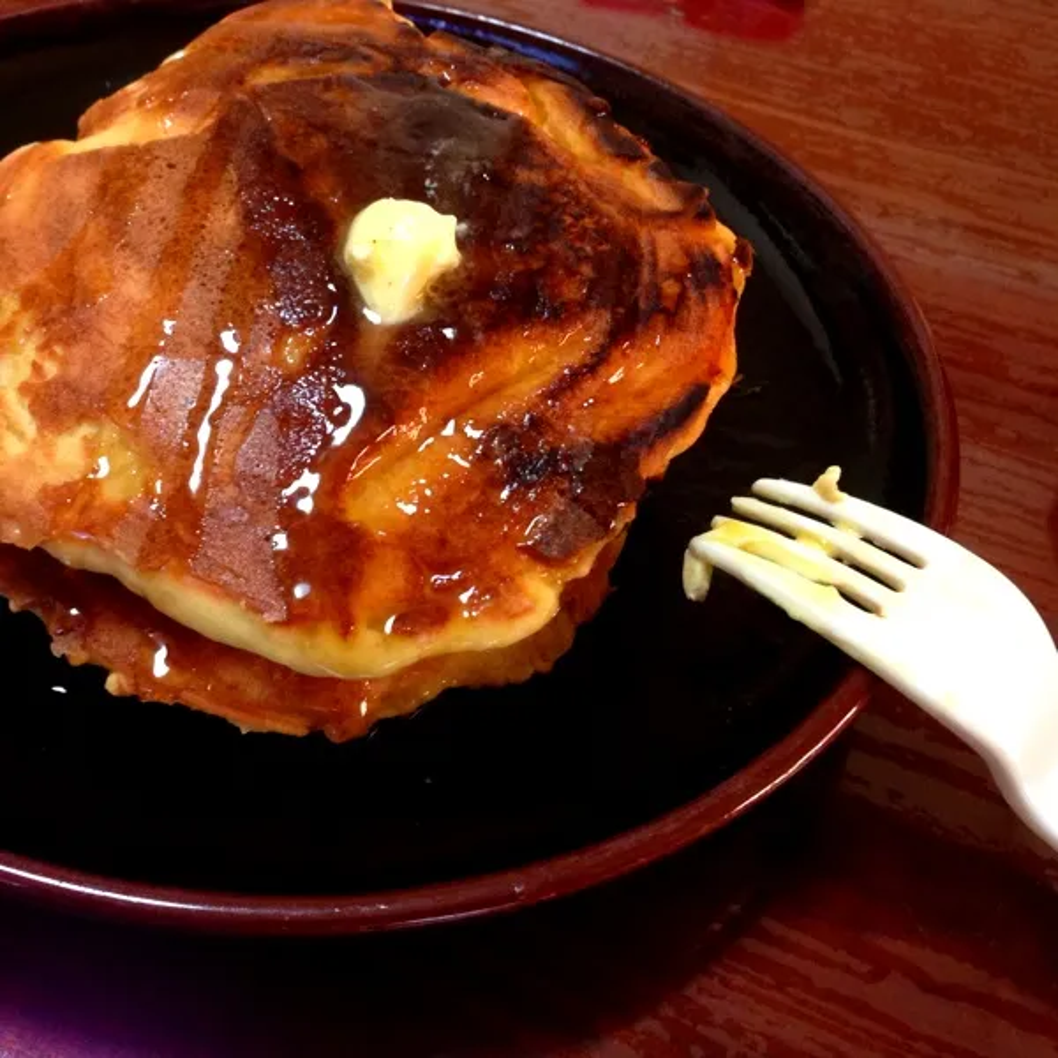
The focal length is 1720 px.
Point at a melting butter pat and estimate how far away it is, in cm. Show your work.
Position in the image: (399, 256)
Endpoints: (371, 320), (422, 203)
Size in pixels = √((422 − 371)² + (320 − 203)²) = 128 px
Real size ≈ 2.2 cm
Distance = focal length × real size / size in pixels = 1720 × 2.2 / 128 = 29.6 cm
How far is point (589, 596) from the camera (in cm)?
32.7
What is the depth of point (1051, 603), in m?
0.36
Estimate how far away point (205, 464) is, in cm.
28.6
